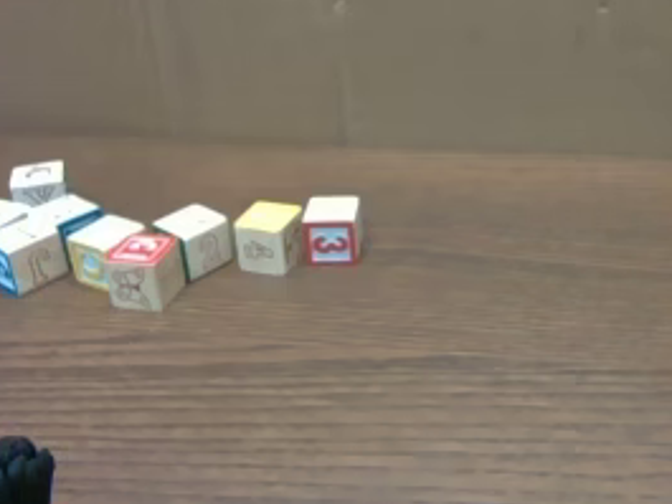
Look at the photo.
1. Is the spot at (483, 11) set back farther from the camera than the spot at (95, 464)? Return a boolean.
True
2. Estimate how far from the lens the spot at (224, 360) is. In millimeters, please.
425
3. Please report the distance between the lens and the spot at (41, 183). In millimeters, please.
559
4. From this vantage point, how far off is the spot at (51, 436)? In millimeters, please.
392
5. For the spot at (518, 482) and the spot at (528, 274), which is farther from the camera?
spot at (528, 274)
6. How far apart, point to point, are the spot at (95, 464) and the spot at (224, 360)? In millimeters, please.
78
